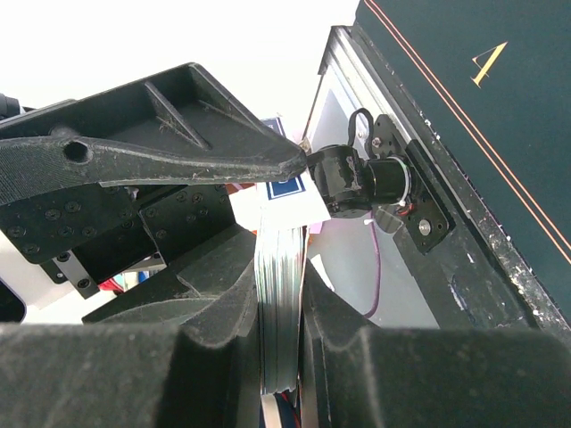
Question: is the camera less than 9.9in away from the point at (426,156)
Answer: no

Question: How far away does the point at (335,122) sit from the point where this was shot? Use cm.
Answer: ~65.5cm

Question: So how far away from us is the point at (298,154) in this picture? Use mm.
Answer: ~128mm

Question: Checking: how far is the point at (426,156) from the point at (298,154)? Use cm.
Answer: ~35.2cm

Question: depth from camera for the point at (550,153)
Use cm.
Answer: ~28.6cm

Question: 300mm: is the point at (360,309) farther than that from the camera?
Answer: yes

